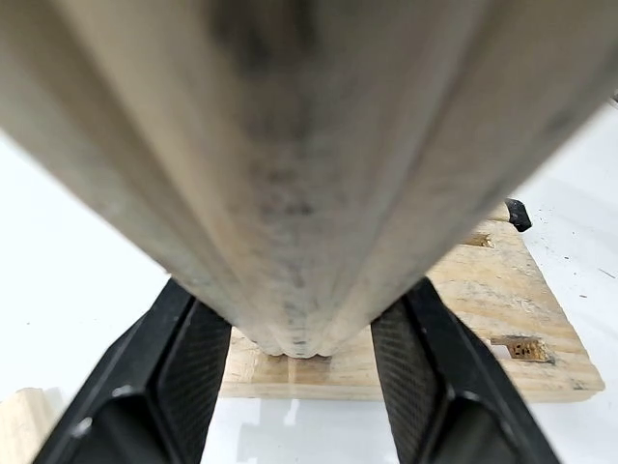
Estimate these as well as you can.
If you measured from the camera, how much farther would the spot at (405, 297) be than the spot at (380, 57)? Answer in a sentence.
The camera's distance to the spot at (405, 297) is greater than its distance to the spot at (380, 57) by 41 millimeters.
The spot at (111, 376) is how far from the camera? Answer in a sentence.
In camera coordinates, the spot at (111, 376) has a depth of 56 millimeters.
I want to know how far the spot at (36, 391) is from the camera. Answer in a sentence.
The distance from the camera to the spot at (36, 391) is 137 millimeters.
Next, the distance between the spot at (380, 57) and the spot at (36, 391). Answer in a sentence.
A straight line from the spot at (380, 57) to the spot at (36, 391) would be 196 millimeters long.
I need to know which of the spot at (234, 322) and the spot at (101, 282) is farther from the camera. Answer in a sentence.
Seen from the camera, of the spot at (234, 322) and the spot at (101, 282) the further one is the spot at (101, 282).
